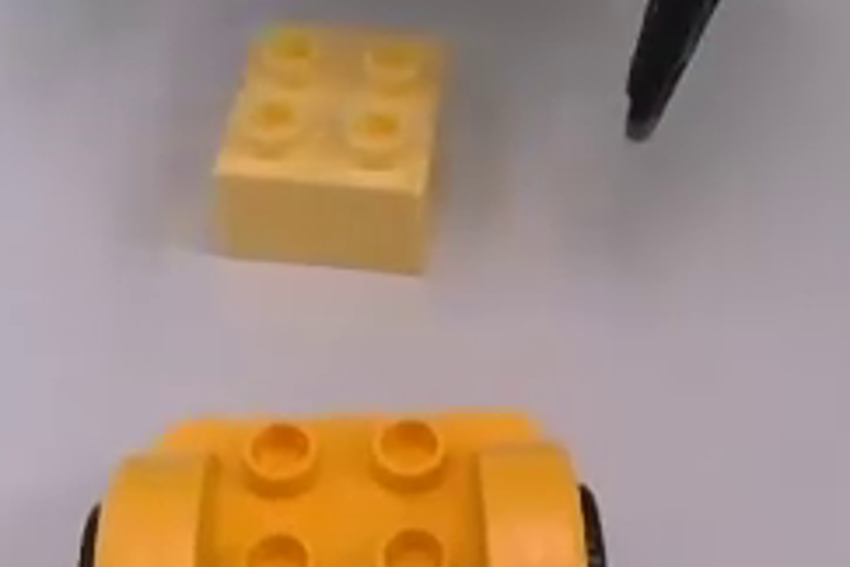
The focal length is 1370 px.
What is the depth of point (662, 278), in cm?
22.3
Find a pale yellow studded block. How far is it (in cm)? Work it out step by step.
Position in the image: (334, 131)
Edge pixels: (225, 136), (430, 157)
Apparent size = √((430 − 225)² + (157 − 136)²) = 206 px
Real size ≈ 3.2 cm
Distance = focal length × real size / apparent size = 1370 × 3.2 / 206 = 21.3 cm
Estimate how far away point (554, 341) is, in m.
0.214
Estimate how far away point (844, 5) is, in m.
0.270
